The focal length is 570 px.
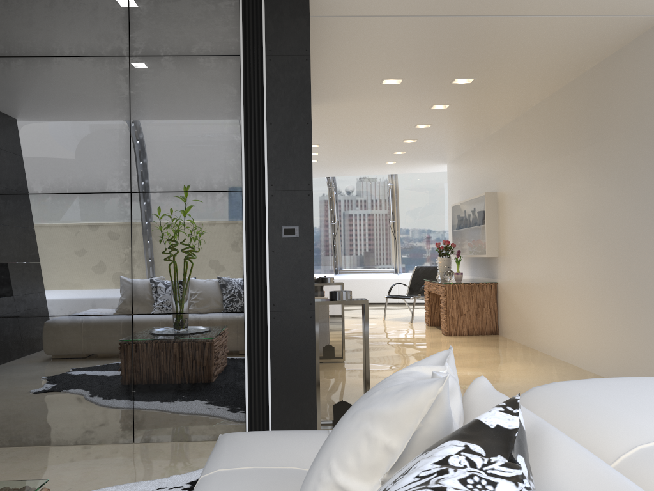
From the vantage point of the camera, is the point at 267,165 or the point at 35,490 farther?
the point at 267,165

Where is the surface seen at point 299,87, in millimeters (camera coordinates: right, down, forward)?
(-176, -1020, 3668)

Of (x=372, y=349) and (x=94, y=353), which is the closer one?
(x=94, y=353)

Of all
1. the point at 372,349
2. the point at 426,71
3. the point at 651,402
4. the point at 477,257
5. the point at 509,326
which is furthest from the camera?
the point at 477,257

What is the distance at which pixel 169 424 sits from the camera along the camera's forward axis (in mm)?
3592

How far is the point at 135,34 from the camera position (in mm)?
3636

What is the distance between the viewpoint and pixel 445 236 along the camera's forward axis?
13.4 m

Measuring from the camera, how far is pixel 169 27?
364 cm

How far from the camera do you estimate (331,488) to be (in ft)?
3.39

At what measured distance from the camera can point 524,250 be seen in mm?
7109

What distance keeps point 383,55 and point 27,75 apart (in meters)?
2.80

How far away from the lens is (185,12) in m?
3.65

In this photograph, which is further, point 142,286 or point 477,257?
point 477,257

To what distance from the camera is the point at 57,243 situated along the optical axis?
359 cm

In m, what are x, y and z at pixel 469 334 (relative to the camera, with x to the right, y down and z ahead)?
(2.04, 1.26, 8.08)

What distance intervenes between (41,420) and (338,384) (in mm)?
1891

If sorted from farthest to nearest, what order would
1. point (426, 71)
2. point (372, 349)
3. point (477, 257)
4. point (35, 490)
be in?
point (477, 257) → point (372, 349) → point (426, 71) → point (35, 490)

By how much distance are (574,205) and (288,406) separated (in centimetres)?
377

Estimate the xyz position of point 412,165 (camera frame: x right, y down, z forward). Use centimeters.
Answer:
(166, -155, 1103)

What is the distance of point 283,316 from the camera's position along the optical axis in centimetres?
363

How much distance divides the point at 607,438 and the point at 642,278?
162 inches

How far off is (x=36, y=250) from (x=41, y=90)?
1.02 m

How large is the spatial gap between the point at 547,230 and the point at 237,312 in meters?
4.17
